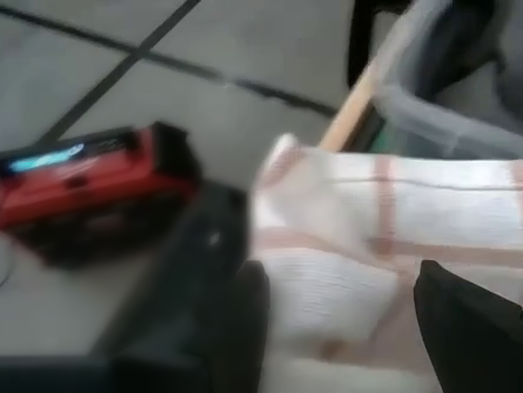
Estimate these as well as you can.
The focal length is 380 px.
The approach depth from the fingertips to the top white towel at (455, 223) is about 40 millimeters.
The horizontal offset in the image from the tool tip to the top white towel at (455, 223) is 47 millimeters to the right.
